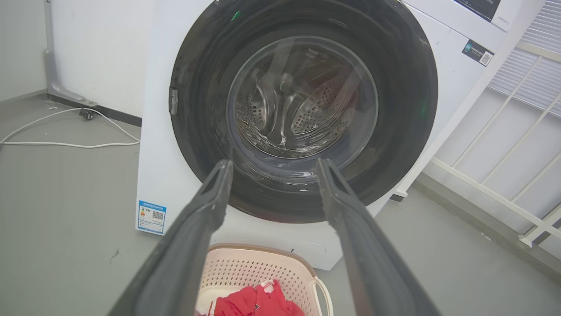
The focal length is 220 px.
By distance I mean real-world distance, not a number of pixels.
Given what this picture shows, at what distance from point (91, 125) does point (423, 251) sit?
1.66m

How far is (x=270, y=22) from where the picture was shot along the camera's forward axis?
0.35 metres

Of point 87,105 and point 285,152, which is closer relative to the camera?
point 285,152

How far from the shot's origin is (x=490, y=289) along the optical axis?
92.0cm

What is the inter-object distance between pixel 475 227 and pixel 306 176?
63.96 inches

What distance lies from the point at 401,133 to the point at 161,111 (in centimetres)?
47.8

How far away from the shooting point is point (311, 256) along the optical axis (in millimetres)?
659

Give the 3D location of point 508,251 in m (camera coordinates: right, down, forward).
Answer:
(1.457, 0.647, 1.267)

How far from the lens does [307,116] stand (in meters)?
0.50

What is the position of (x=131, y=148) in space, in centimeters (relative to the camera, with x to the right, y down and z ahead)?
(-64.1, -0.7, 92.6)

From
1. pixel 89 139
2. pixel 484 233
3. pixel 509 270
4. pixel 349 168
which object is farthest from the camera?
pixel 484 233

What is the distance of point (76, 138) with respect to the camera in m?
0.86

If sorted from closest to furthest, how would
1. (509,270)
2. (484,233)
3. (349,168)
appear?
(349,168), (509,270), (484,233)

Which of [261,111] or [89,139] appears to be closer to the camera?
[261,111]

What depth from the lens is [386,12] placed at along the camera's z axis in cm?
32.2

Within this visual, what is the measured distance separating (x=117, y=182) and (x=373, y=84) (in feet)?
2.82

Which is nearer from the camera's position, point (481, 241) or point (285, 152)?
point (285, 152)

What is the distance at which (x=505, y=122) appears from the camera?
53.69 inches

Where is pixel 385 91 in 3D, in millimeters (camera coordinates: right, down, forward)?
(198, -108, 397)

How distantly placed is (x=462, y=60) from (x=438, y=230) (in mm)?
1188

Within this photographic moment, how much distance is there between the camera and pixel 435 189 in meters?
1.59

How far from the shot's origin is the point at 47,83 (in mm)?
937

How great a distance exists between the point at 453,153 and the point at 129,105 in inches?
83.04
